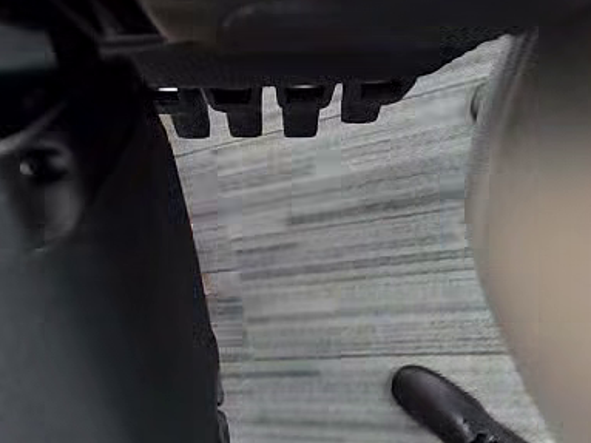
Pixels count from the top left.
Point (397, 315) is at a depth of 611 millimetres.
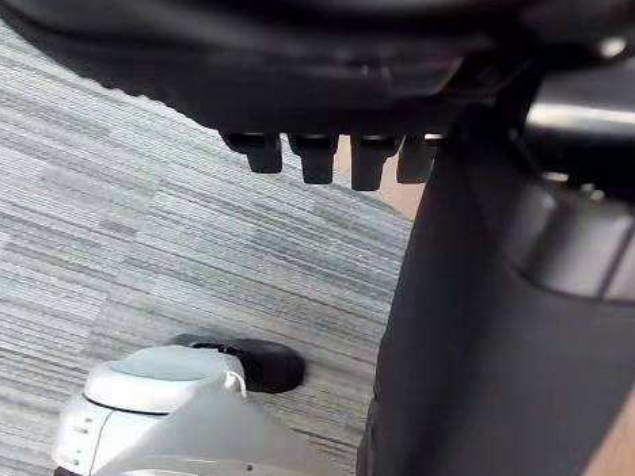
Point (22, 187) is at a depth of 570 millimetres.
